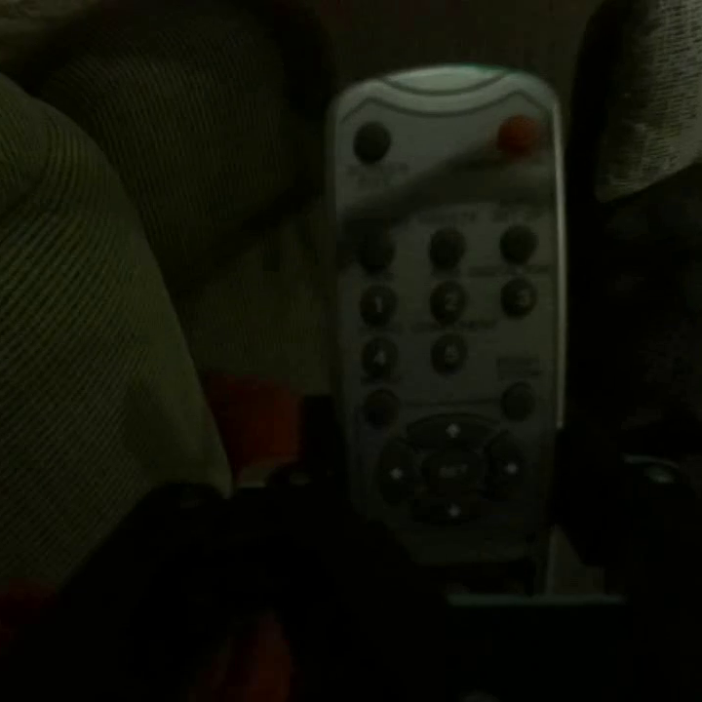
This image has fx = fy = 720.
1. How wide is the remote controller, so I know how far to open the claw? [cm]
5 cm
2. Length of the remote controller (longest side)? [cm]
10 cm
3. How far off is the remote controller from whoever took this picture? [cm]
14 cm
